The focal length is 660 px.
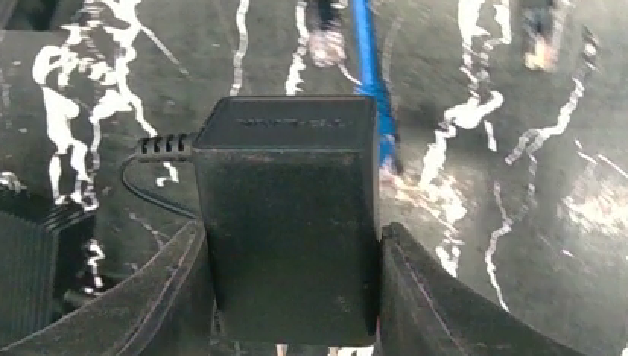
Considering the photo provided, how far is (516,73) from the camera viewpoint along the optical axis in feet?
0.841

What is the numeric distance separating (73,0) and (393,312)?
0.253 m

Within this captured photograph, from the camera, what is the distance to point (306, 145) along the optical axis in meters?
0.121

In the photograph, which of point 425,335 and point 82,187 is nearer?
point 425,335

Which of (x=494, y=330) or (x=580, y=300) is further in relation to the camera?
(x=580, y=300)

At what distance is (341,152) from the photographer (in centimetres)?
12.0

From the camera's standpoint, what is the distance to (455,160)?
0.271m

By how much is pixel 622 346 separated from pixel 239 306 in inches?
7.73

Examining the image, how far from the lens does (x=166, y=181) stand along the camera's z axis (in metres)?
0.311

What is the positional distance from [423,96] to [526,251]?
7.6cm

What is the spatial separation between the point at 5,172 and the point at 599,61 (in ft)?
0.933

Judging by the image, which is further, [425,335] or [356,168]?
[356,168]

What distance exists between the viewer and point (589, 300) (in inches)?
10.59

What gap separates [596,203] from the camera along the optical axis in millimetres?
259

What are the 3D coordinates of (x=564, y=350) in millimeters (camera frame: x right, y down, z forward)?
(30, 20, 79)

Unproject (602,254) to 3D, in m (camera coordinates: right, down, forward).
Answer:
(0.114, 0.030, 0.263)

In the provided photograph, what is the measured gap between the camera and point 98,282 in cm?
33.6

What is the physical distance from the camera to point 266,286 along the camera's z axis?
0.135 m

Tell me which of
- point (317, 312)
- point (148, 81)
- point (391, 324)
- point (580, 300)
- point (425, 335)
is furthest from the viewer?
point (148, 81)

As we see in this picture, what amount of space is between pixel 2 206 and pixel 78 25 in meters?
0.096

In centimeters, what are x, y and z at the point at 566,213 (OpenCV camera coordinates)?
(10.0, 1.4, 26.4)

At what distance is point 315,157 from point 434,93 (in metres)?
0.158

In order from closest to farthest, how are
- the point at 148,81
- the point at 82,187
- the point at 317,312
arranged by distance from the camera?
the point at 317,312, the point at 148,81, the point at 82,187
